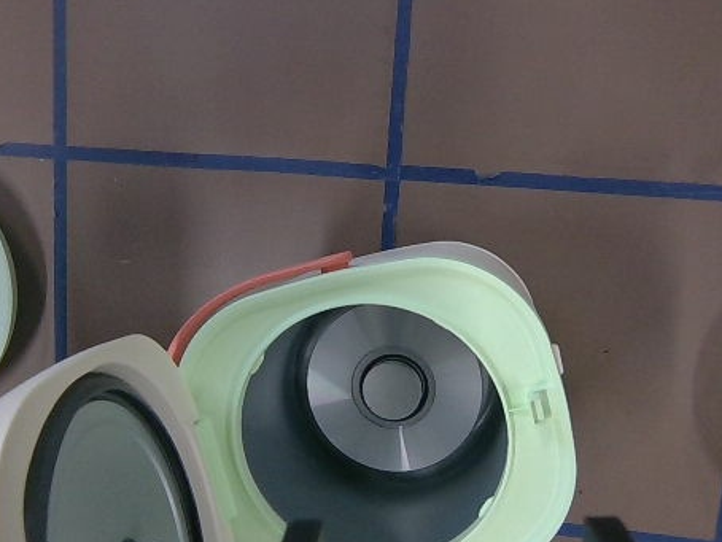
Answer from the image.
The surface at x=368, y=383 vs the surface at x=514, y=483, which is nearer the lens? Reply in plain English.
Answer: Of the surface at x=368, y=383 and the surface at x=514, y=483, the camera is closer to the surface at x=514, y=483.
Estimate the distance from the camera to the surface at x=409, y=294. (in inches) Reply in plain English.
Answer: In camera coordinates, the surface at x=409, y=294 has a depth of 12.6 inches.
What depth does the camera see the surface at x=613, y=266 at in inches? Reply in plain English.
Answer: The z-distance from the camera to the surface at x=613, y=266 is 18.6 inches.
